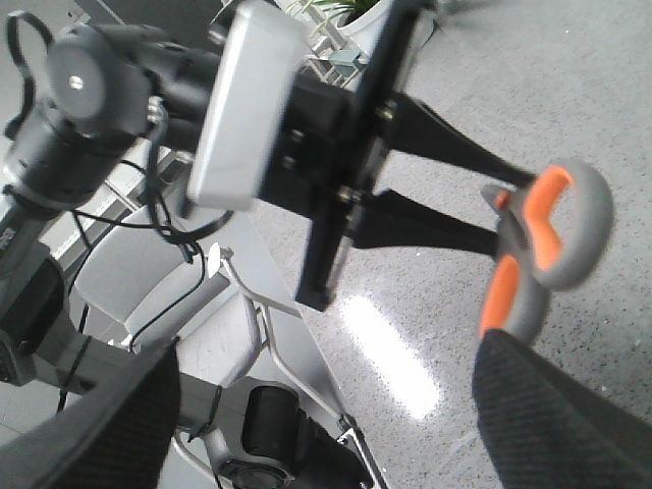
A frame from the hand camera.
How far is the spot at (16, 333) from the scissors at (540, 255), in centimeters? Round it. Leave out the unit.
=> 41
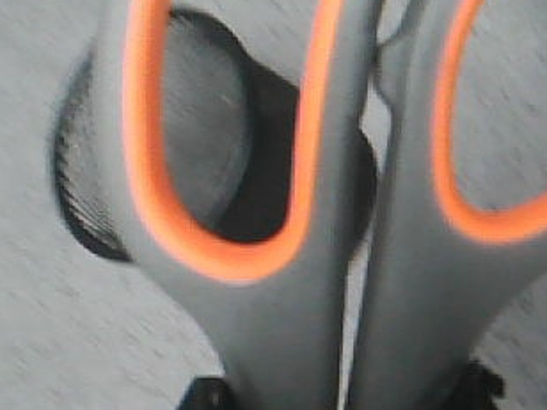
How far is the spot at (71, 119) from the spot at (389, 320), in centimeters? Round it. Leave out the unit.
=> 23
